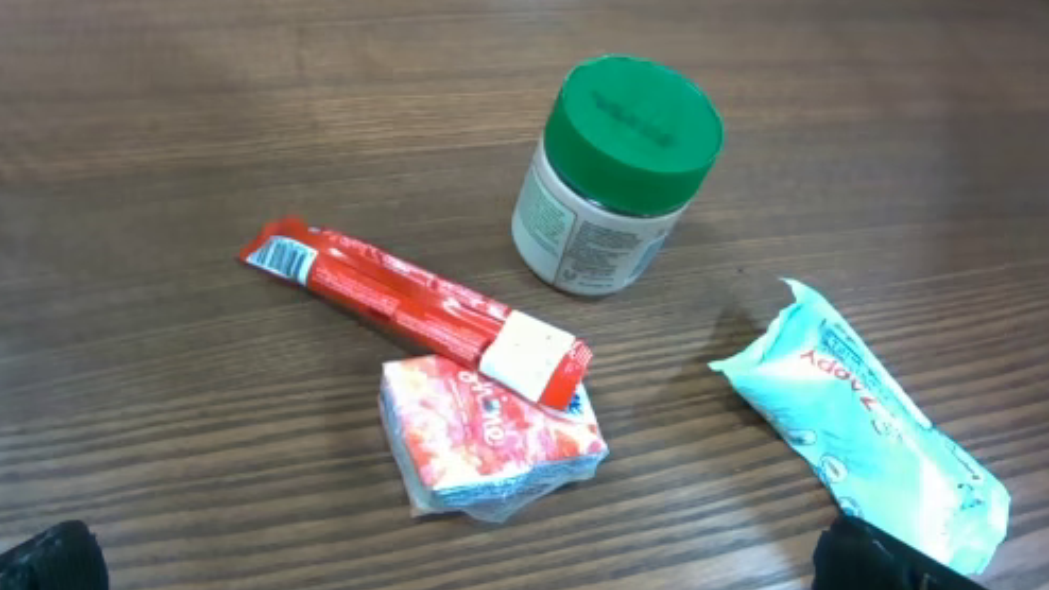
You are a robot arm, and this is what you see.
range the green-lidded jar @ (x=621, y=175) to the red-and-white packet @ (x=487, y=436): 4.2 in
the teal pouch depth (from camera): 10.6 in
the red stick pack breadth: 1.0 in
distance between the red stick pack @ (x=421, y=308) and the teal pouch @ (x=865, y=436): 7.1 in
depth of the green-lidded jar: 9.9 in
